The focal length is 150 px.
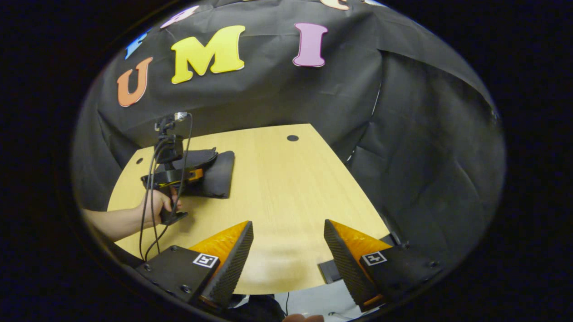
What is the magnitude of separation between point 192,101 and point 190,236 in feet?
2.150

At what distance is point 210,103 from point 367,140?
0.909 metres

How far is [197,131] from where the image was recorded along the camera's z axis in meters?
0.675

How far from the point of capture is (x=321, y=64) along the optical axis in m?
0.530

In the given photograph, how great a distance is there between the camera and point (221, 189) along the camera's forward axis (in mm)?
410

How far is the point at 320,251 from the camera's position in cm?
27.0

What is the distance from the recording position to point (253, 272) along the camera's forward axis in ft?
0.743

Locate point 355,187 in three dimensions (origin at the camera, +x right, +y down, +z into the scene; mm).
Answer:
(221, 94, 422)

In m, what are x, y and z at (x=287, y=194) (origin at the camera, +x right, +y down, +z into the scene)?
(0.003, 0.110, 0.414)

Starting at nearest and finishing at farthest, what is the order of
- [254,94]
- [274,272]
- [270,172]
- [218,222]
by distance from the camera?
[274,272], [218,222], [270,172], [254,94]

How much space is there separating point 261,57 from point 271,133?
0.426 meters

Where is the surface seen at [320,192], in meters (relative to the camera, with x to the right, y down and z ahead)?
(0.100, 0.104, 0.415)

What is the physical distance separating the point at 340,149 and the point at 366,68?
1.955 ft

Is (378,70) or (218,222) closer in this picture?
(218,222)

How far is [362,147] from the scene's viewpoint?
855mm

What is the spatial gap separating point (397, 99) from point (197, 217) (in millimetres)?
1006

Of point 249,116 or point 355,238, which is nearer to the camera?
point 355,238

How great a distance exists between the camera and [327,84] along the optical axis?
24.17 inches

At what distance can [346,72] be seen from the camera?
56.5 cm

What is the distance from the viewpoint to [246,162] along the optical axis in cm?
53.2

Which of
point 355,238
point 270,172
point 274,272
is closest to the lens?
point 355,238

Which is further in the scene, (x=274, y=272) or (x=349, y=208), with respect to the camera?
(x=349, y=208)

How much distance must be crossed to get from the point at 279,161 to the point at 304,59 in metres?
0.536
